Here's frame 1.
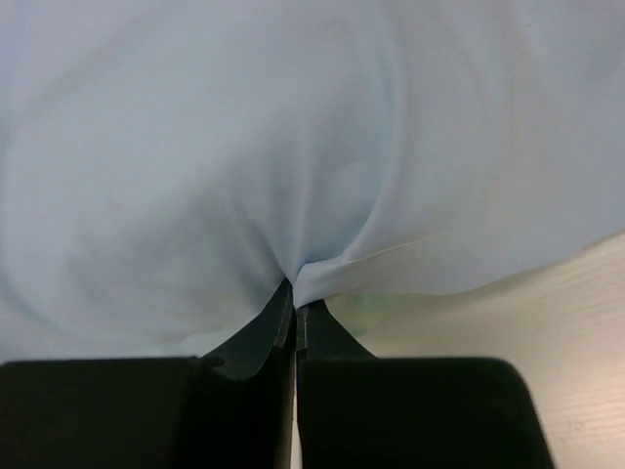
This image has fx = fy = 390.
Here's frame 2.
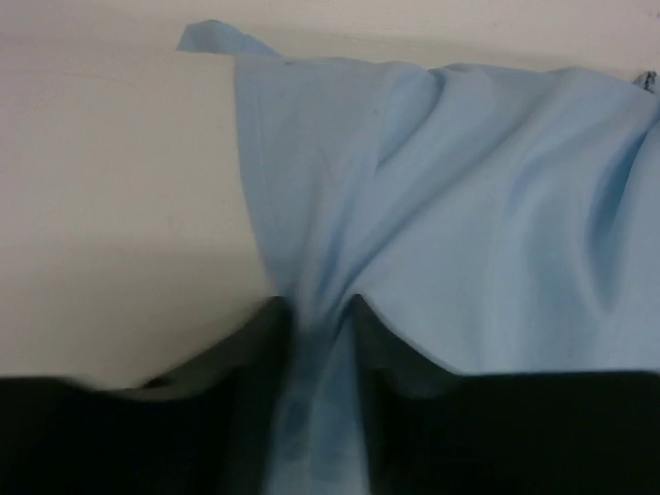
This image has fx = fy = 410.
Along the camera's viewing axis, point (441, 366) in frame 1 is 3.2cm out.
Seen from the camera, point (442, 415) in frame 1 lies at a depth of 3.0cm.
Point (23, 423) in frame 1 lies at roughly 3.0cm from the camera.
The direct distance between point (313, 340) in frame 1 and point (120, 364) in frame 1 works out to 5.7cm.
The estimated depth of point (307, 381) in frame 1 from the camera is 3.2cm.
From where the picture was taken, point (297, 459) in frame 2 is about 12.7cm away.
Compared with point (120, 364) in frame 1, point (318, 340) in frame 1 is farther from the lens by 5.3cm.
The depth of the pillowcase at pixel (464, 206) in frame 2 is 15.5cm.
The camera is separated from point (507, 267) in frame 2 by 15.7cm.
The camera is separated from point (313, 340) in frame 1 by 8.6cm.
